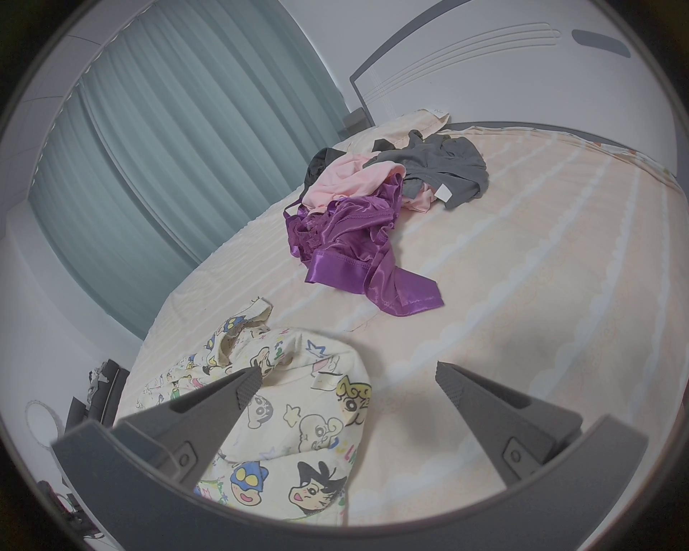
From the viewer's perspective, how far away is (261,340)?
0.203 m

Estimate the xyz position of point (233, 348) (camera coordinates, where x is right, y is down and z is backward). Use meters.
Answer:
(-0.153, 0.101, -0.226)

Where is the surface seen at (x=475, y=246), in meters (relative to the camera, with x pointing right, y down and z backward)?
(0.147, -0.033, -0.179)

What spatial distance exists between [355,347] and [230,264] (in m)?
0.626

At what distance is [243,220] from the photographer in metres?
1.340

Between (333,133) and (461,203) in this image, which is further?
(333,133)

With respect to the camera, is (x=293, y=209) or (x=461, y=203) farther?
(x=293, y=209)

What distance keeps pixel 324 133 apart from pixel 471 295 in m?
1.612

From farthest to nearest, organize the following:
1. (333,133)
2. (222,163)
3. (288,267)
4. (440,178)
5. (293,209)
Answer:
(333,133)
(222,163)
(293,209)
(288,267)
(440,178)

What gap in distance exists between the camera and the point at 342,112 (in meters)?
1.181

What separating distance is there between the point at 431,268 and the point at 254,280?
1.179ft

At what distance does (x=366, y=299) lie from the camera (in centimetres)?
20.6

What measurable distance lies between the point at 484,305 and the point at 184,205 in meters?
1.768

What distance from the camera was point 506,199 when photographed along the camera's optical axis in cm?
19.8

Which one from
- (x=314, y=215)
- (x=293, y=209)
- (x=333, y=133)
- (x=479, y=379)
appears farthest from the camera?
(x=333, y=133)

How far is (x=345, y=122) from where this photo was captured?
1.205 meters

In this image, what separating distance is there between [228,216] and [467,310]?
160.6cm

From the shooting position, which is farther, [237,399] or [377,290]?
[377,290]

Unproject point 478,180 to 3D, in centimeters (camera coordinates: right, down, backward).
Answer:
(20.2, -14.3, -22.1)

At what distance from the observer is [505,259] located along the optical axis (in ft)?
0.486

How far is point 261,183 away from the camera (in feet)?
4.092

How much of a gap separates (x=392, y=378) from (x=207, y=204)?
5.372 ft

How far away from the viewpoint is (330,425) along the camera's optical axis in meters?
0.126
